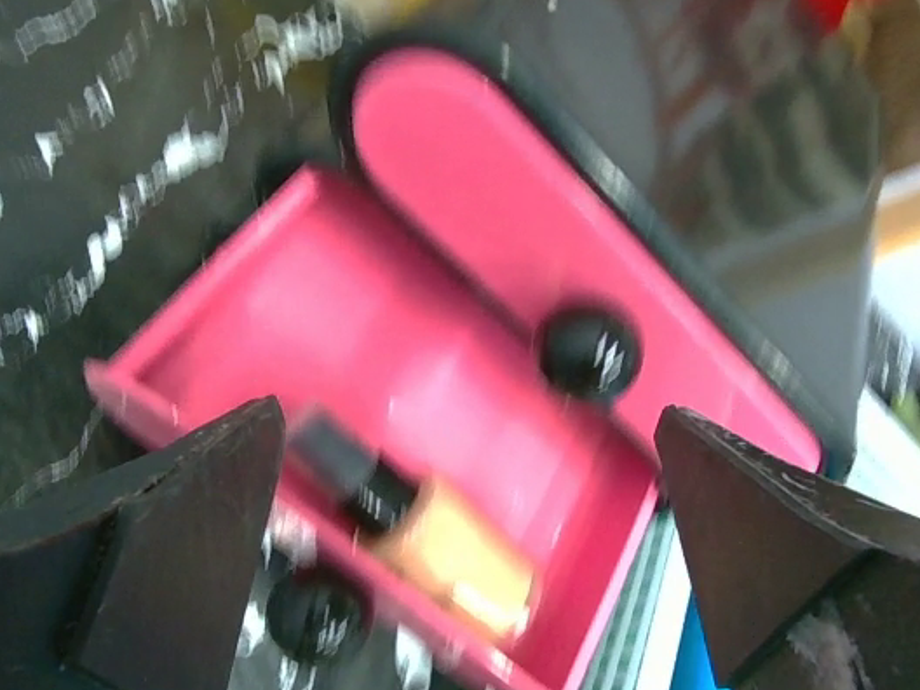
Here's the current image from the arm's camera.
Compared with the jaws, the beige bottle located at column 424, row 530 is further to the left in the image.
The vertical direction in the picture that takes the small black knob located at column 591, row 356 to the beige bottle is down.
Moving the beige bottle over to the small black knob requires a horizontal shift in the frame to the right.
